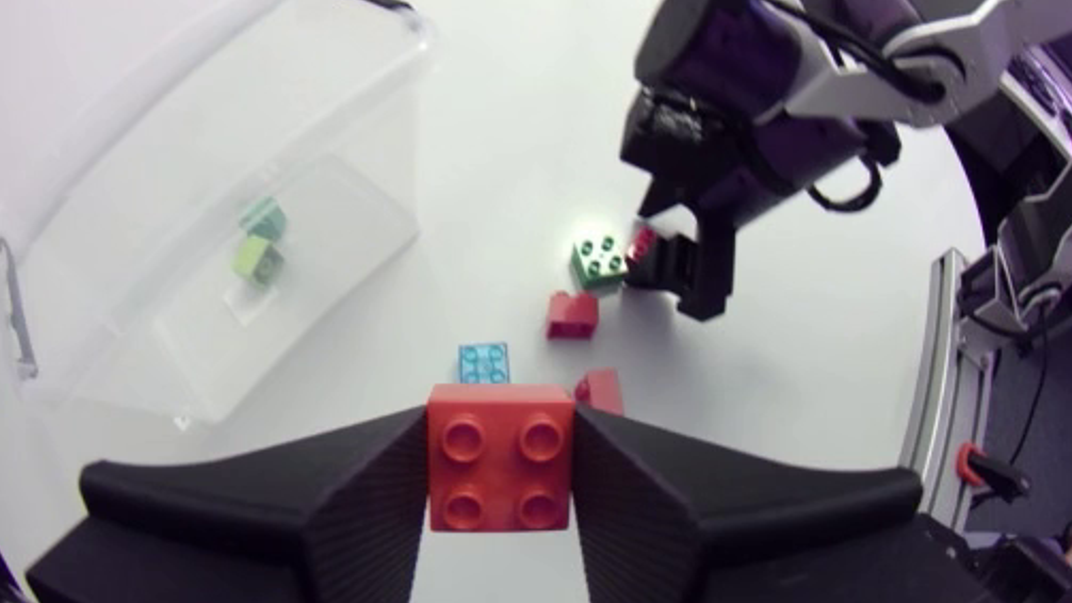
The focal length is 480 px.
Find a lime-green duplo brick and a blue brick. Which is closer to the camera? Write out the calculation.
Lime-green duplo brick: pixel (597, 252), depth ≈ 34.2 cm
Blue brick: pixel (484, 365), depth ≈ 30.6 cm
Compare the depths: 30.6 < 34.2
Closer: blue brick
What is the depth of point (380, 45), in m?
0.256
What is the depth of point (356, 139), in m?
0.232
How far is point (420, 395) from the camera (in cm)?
31.7
